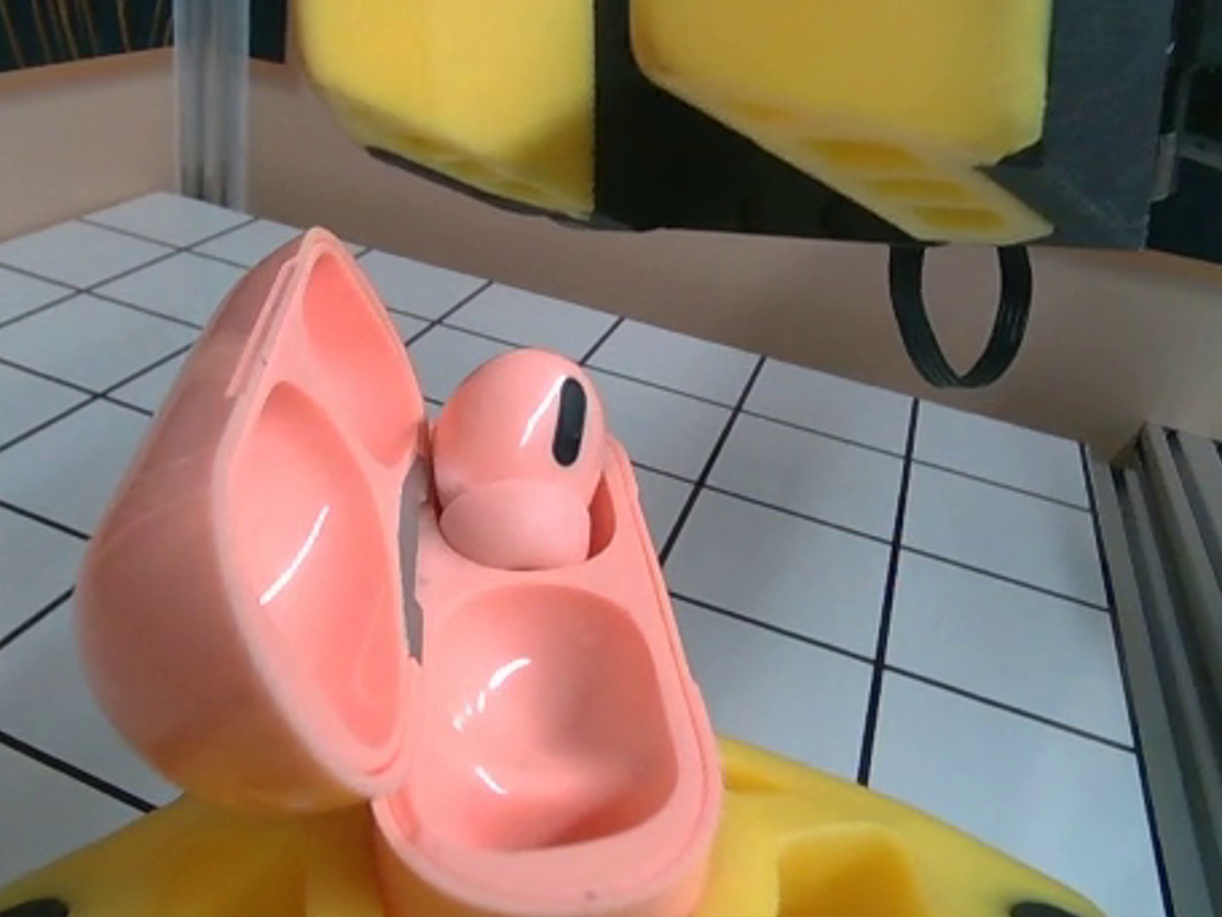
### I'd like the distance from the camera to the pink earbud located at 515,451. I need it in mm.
about 86 millimetres

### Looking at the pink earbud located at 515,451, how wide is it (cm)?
about 1.4 centimetres

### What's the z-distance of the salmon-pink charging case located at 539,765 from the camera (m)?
about 0.071 metres

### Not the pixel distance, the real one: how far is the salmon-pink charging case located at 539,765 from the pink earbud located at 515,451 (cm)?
about 2.6 centimetres

